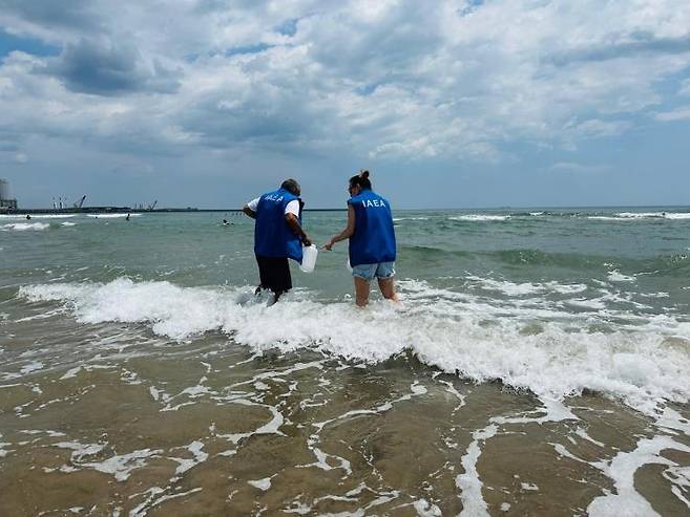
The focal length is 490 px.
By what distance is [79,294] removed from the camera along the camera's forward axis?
9.57 m

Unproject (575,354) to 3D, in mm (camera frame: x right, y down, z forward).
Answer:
(2369, 996, 5006)

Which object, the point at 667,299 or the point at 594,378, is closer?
the point at 594,378

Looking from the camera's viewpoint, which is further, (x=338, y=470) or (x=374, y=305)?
(x=374, y=305)

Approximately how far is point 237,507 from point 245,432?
37.9 inches

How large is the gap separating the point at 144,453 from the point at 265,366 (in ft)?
6.63

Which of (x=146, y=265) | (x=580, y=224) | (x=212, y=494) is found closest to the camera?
(x=212, y=494)

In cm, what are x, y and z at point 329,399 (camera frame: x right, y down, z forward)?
(-14, 124, 429)

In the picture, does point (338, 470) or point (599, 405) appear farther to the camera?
point (599, 405)

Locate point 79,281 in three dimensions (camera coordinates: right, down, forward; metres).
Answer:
(-6.23, 0.54, 11.39)

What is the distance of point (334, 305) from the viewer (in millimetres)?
7008

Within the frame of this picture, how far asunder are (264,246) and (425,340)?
2697 mm

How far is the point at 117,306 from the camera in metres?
8.18

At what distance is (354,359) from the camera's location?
547cm

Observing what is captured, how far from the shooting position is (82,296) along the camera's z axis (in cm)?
936

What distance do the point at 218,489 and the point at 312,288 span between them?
735 cm

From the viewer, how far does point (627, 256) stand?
15.3 m

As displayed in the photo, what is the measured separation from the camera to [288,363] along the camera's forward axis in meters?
5.37

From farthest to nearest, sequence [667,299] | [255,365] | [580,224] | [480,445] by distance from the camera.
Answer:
[580,224]
[667,299]
[255,365]
[480,445]

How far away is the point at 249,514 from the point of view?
8.62ft

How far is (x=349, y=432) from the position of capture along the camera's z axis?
11.9ft

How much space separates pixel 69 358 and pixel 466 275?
29.0 ft

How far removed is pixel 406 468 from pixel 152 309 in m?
6.01
